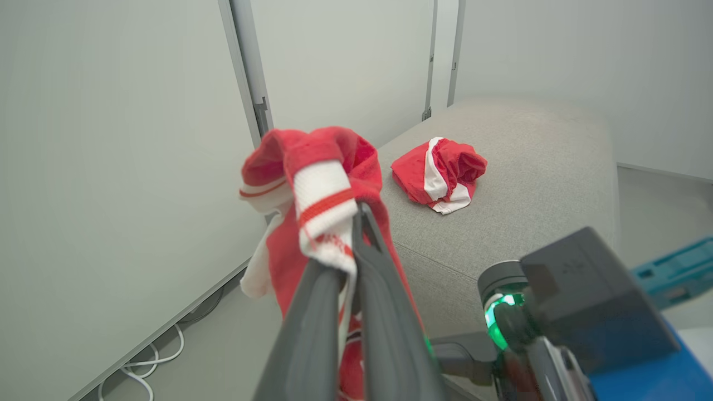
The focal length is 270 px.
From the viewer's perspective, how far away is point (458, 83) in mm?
1387

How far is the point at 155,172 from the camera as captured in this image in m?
0.530

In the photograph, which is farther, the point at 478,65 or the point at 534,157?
the point at 478,65

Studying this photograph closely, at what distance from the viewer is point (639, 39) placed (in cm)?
92.0

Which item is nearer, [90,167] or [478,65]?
[90,167]

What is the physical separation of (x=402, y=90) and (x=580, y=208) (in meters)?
0.975

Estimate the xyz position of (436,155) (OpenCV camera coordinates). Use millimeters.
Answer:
(142, -66, 480)

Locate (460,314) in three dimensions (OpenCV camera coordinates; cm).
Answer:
(14.7, 17.3, 38.0)

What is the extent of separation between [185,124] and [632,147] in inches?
63.58

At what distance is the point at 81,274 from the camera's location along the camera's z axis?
466mm

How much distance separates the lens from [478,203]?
1.535 feet

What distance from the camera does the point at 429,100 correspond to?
1.548 metres

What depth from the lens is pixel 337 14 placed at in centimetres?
80.7

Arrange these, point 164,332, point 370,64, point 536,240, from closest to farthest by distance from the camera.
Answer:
point 536,240
point 164,332
point 370,64

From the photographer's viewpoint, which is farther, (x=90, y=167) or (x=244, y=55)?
(x=244, y=55)

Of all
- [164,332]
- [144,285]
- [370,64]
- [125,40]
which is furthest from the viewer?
[370,64]

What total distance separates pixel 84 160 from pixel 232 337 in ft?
1.644

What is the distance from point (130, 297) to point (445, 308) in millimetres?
621

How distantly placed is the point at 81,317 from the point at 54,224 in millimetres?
193

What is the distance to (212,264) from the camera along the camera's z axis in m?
0.693

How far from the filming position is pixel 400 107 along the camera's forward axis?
1307 millimetres

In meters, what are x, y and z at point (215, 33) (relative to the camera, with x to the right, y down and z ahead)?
(-0.294, -0.331, 0.552)

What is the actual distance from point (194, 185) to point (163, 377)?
1.459 ft
